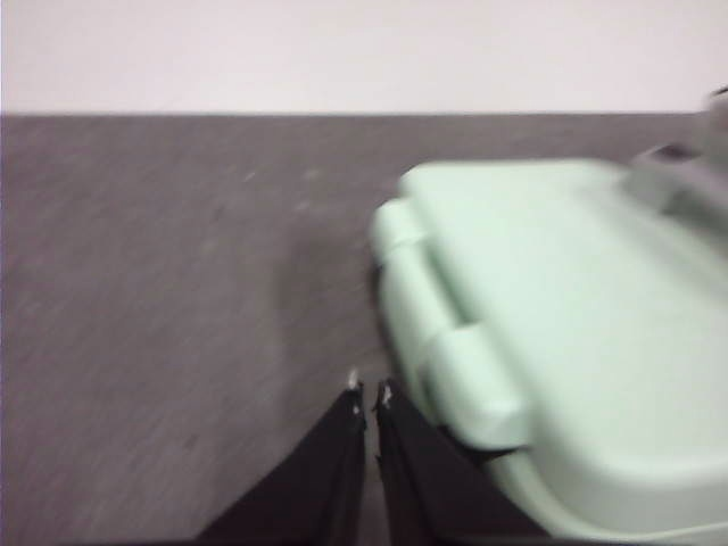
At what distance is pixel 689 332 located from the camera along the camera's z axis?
223mm

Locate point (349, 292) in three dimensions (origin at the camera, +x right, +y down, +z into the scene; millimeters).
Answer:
(-16, 14, 373)

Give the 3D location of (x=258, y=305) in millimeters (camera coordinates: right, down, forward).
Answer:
(-78, 22, 354)

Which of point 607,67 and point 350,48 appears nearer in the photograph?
point 350,48

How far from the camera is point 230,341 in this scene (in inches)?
12.75

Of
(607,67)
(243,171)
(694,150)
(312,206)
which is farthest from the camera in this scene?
(607,67)

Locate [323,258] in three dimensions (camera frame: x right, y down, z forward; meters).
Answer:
(-0.039, -0.012, 0.408)

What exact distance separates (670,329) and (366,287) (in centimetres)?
20.4

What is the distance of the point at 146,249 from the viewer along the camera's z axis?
0.40 metres

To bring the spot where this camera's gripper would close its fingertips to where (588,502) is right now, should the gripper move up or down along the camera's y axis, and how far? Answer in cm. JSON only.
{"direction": "down", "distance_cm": 4.9}

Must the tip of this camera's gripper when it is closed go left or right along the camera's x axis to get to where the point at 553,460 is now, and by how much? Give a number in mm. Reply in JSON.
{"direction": "right", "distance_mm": 64}

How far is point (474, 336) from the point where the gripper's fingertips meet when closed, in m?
0.12

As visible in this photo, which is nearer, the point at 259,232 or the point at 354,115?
the point at 259,232

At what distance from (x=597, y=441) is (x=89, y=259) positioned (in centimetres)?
36.0

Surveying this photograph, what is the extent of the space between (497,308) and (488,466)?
70 mm

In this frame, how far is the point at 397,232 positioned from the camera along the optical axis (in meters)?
0.30

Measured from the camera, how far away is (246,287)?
370mm

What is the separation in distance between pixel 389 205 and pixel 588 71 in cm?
56.9

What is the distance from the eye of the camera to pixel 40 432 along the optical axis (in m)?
0.26

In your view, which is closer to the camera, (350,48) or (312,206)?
(312,206)

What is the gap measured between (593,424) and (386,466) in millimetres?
106

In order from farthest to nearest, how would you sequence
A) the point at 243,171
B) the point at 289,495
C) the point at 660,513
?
the point at 243,171 → the point at 660,513 → the point at 289,495

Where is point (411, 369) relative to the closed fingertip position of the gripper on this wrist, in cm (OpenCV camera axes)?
(1.9, 2.0, 14.3)

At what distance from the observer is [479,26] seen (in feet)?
2.22

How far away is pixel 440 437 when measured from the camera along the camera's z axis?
9.2 centimetres

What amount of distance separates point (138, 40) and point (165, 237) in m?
0.32

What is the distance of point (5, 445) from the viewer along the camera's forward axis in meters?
0.26
